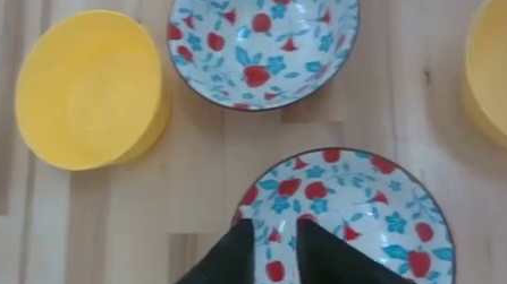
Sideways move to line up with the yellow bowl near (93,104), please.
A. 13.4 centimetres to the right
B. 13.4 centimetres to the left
B
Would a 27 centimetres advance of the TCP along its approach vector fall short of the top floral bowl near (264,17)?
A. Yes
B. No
B
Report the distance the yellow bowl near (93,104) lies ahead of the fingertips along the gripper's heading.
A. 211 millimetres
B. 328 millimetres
A
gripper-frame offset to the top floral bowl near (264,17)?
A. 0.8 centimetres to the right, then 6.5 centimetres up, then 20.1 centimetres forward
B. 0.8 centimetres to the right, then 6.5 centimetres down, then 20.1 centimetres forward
A
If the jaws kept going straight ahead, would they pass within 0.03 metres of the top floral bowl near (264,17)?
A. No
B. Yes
A
